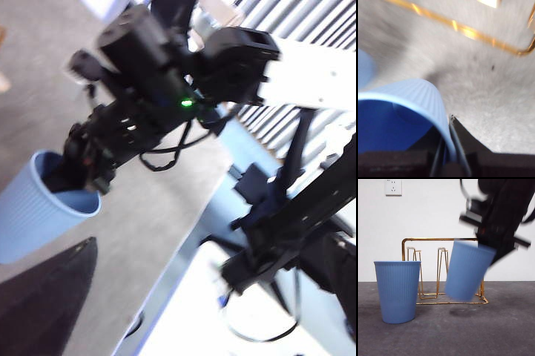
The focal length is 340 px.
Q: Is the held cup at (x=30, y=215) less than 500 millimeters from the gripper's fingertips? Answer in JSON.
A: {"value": true}
